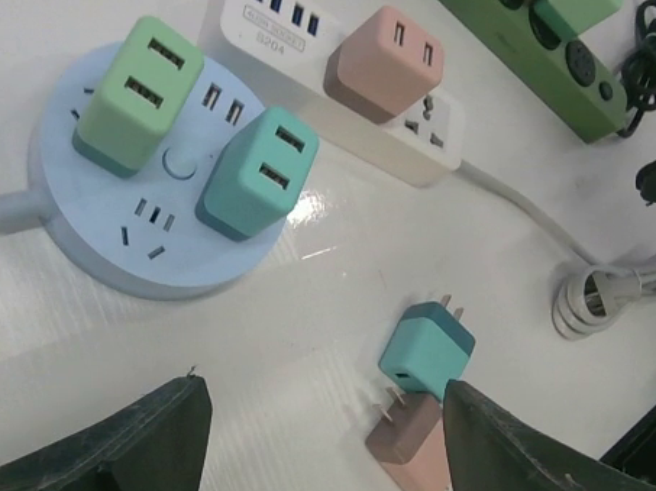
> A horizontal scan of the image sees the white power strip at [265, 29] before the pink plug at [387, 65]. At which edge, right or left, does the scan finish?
Right
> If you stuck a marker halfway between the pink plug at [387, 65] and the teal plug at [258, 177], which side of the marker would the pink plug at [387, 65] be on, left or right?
Right
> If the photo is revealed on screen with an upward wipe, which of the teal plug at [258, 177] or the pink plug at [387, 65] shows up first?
The teal plug
